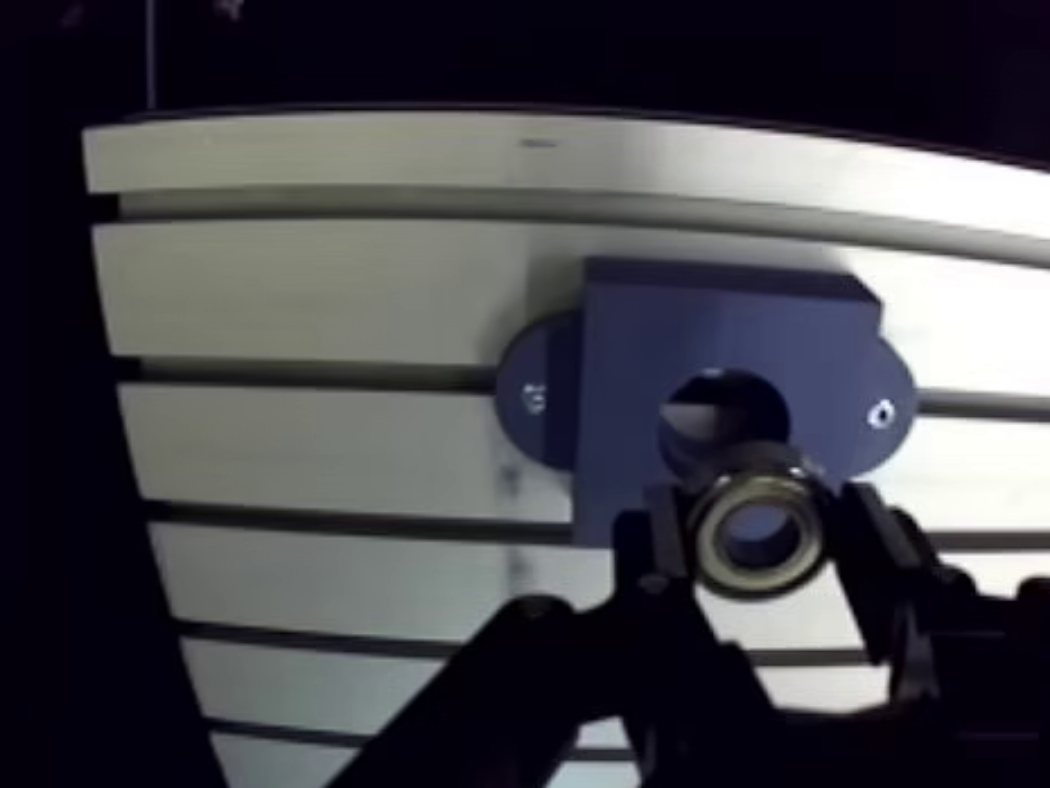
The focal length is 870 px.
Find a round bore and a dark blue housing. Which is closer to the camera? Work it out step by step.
Round bore: at (725, 412), depth ≈ 23.8 cm
Dark blue housing: at (628, 362), depth ≈ 21.2 cm
Compare the depths: 21.2 < 23.8
Closer: dark blue housing
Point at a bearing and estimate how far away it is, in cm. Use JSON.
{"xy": [757, 529], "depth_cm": 18.2}
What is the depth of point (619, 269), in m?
0.214
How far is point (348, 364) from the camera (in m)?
0.243
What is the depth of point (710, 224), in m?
0.228
